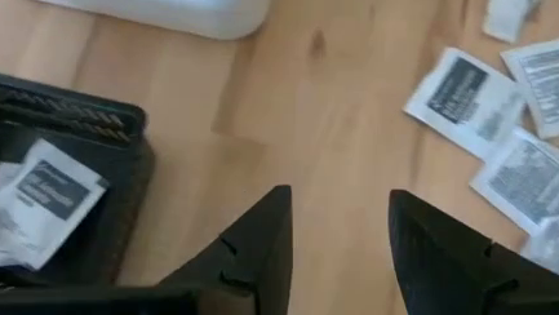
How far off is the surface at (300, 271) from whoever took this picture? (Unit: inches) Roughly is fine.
9in
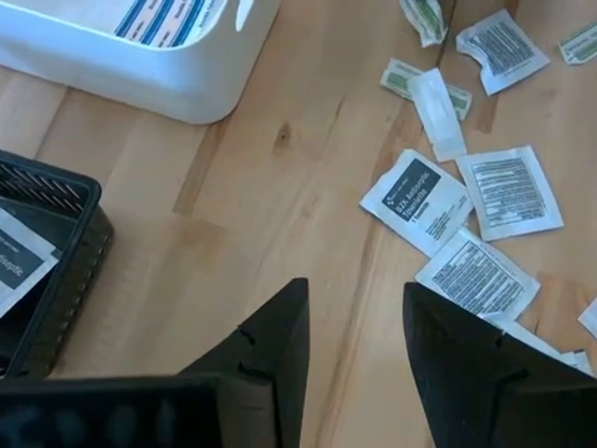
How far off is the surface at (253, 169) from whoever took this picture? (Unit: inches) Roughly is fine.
10in
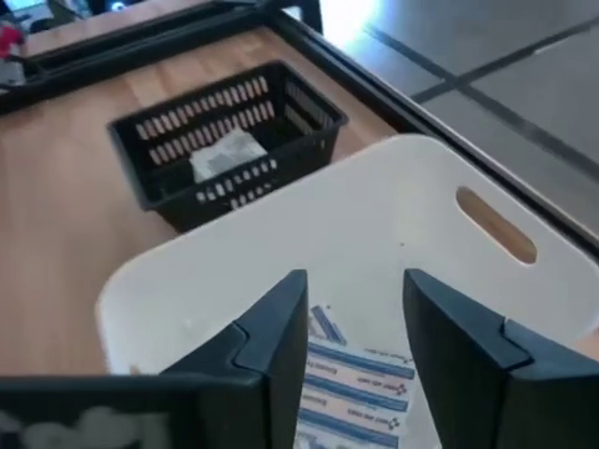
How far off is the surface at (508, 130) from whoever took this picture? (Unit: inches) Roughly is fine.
63in
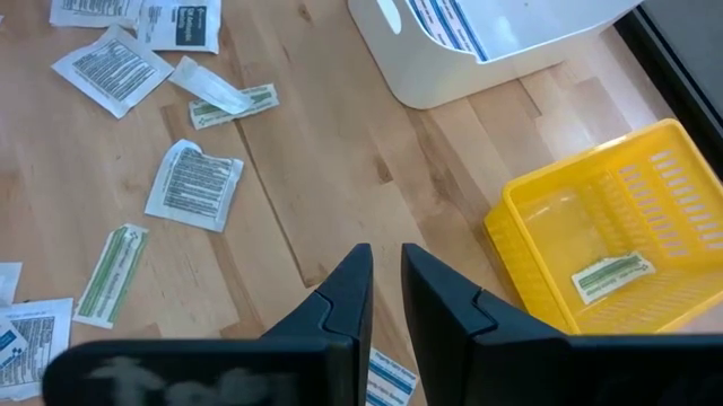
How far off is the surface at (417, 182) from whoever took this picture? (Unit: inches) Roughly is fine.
11in
